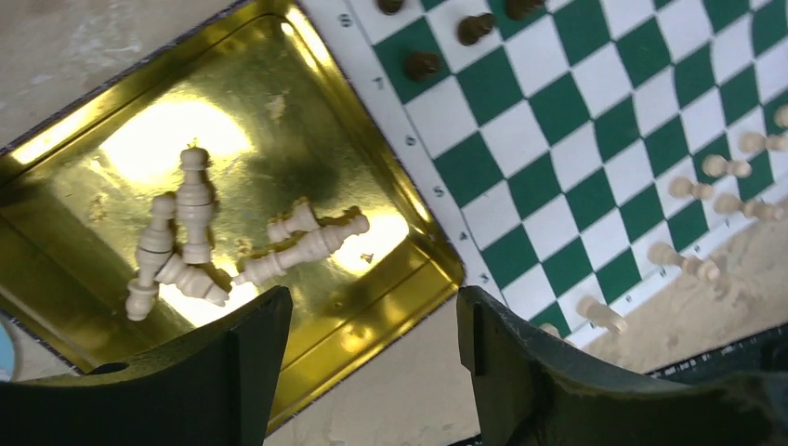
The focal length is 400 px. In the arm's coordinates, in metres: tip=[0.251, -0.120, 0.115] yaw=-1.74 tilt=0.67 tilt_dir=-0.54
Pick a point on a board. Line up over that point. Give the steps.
Board: at (572, 111)
Where the gripper would land: (344, 240)
Offset right in the picture ≈ 0.157 m
Offset up in the picture ≈ 0.075 m
Picture right, in the arm's axes = (cos(yaw), sin(yaw)) = (cos(-1.74), sin(-1.74)) = (-0.168, -0.986)
Picture up, in the arm's axes = (-sin(yaw), cos(yaw)) = (0.986, -0.168)
Move = offset right × picture right + offset up × picture up = 0.157 × (-0.168, -0.986) + 0.075 × (0.986, -0.168) = (0.048, -0.167) m
Target = tip + move = (0.251, -0.120) + (0.048, -0.167) = (0.299, -0.287) m
Length of the move = √(0.048² + (-0.167)²) = 0.174 m
Lined up before the move (within 0.02 m)? 0.174 ≥ 0.02, so no
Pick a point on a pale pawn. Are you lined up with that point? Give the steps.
Pale pawn: at (699, 268)
Where the gripper would land: (344, 240)
Offset right in the picture ≈ 0.248 m
Offset up in the picture ≈ -0.032 m
Picture right, in the arm's axes = (cos(yaw), sin(yaw)) = (cos(-1.74), sin(-1.74)) = (-0.168, -0.986)
Picture up, in the arm's axes = (-sin(yaw), cos(yaw)) = (0.986, -0.168)
Move = offset right × picture right + offset up × picture up = 0.248 × (-0.168, -0.986) + (-0.032) × (0.986, -0.168) = (-0.073, -0.239) m
Target = tip + move = (0.251, -0.120) + (-0.073, -0.239) = (0.178, -0.359) m
Length of the move = √((-0.073)² + (-0.239)²) = 0.250 m
Lined up (within 0.02 m)? 0.250 ≥ 0.02, so no
